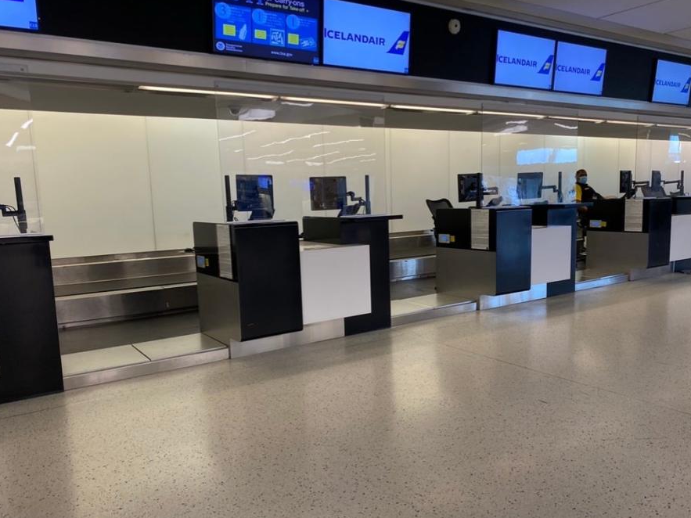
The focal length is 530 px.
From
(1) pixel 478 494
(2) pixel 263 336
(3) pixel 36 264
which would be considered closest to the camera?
(1) pixel 478 494

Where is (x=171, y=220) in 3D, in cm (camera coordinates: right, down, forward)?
(-256, -57, 787)

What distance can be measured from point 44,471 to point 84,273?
4.71 meters

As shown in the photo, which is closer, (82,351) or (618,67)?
(82,351)

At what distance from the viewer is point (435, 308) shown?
220 inches

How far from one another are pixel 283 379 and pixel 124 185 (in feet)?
15.9

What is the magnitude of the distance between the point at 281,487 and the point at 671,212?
23.4 ft

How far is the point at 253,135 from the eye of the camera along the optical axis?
4.81 meters

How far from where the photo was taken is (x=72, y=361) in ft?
13.3

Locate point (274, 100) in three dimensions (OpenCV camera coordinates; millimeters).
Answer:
(-654, -1456, 4909)

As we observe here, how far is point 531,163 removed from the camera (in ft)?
21.3

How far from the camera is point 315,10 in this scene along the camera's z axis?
466cm

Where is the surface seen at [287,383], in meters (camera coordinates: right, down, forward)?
(-0.40, 0.87, 3.71)

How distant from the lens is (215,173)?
8199 millimetres

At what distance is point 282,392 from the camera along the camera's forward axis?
3542mm

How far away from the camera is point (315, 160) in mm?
5162

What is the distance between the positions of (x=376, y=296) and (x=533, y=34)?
3694mm

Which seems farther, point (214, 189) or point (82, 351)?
point (214, 189)

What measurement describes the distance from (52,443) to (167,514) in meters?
1.10

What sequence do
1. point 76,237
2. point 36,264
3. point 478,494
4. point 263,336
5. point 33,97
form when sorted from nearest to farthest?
1. point 478,494
2. point 36,264
3. point 263,336
4. point 33,97
5. point 76,237

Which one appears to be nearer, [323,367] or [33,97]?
[323,367]

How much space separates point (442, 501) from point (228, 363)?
2427mm

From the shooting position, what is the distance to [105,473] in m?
2.54
